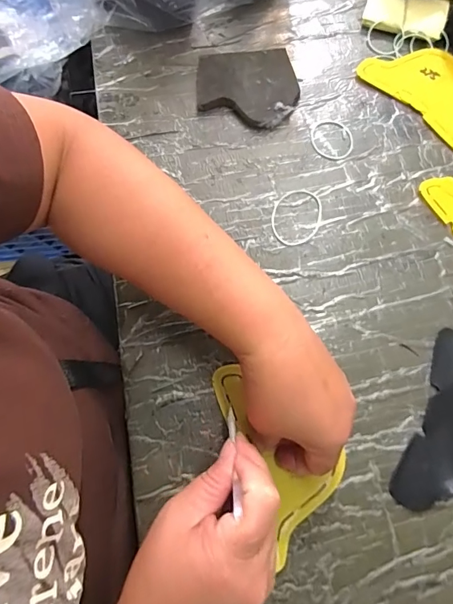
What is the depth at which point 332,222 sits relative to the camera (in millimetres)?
397

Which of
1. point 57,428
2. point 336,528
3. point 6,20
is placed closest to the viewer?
point 57,428

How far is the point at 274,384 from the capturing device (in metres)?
0.291

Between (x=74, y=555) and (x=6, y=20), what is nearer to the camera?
(x=74, y=555)

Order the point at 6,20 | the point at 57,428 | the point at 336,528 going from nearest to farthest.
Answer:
the point at 57,428, the point at 336,528, the point at 6,20

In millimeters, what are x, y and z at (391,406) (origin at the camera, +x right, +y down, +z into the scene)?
(141, 77, 380)

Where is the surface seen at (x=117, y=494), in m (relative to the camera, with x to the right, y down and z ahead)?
(-0.082, 0.135, 0.378)

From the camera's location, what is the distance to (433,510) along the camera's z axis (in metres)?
0.371

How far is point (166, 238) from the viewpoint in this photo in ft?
0.916

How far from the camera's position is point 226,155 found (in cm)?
40.6

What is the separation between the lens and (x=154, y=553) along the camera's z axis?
0.973 ft

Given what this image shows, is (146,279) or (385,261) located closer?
(146,279)

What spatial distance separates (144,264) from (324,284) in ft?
0.599

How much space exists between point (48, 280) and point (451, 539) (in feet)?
1.362

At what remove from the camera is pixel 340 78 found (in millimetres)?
413

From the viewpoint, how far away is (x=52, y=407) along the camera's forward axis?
0.270m

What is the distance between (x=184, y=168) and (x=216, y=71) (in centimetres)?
11.5

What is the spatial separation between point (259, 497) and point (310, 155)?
29.7 centimetres

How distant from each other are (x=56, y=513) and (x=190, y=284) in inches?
5.43

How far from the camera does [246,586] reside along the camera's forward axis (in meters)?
0.271

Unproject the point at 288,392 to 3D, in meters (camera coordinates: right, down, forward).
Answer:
(0.042, 0.050, 0.291)

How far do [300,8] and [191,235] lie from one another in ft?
1.165

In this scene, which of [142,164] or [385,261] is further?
[385,261]
